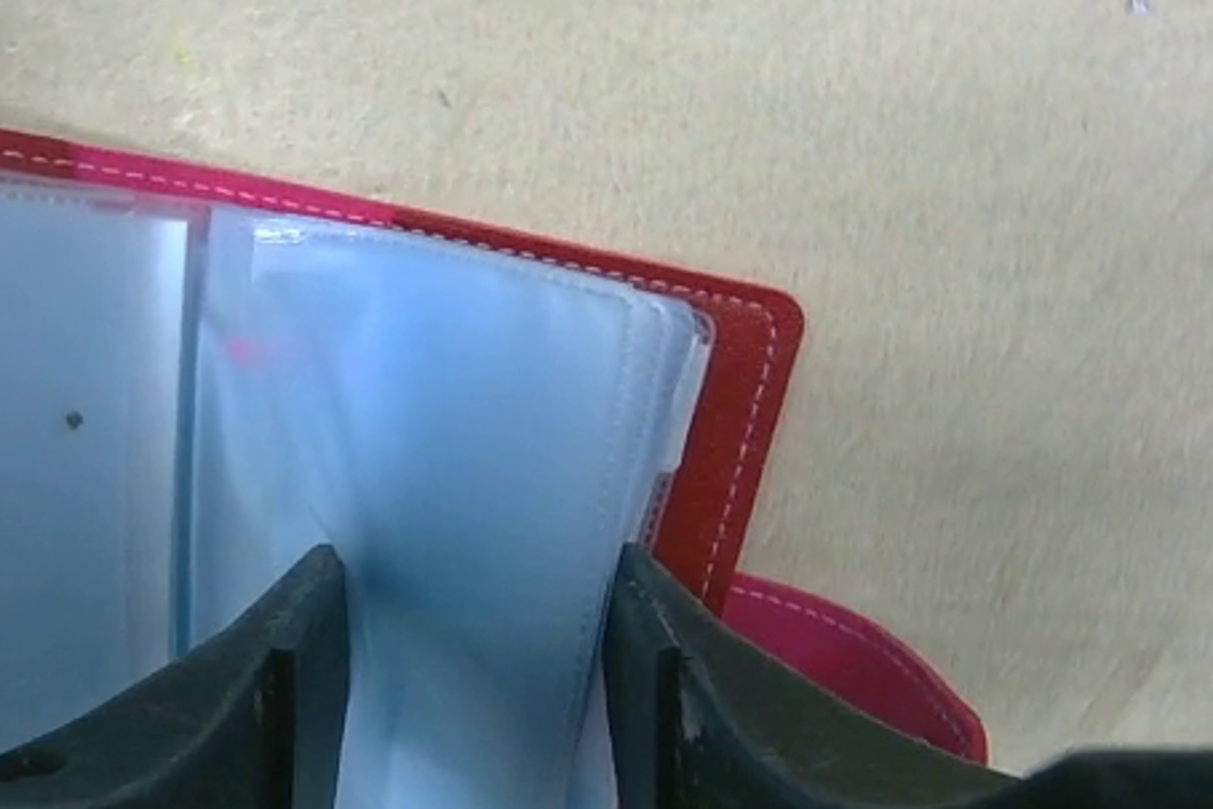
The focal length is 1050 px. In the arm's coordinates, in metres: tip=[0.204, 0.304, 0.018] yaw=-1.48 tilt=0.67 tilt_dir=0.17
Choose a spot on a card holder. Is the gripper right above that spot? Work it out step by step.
Card holder: at (1, 431)
Spot straight below the gripper: (477, 568)
Error right in the image ≈ -0.068 m
Error up in the image ≈ 0.019 m
Image right, in the arm's axes = (cos(yaw), sin(yaw)) = (cos(-1.48), sin(-1.48)) = (0.091, -0.996)
Image up, in the arm's axes = (-sin(yaw), cos(yaw)) = (0.996, 0.091)
Move = error right · image right + error up · image up = -0.068 · (0.091, -0.996) + 0.019 · (0.996, 0.091) = (0.013, 0.069) m
New position = tip + move = (0.204, 0.304) + (0.013, 0.069) = (0.217, 0.373) m
Length of the move = √(0.013² + 0.069²) = 0.070 m
Lined up (within 0.02 m)? 0.070 ≥ 0.02, so no
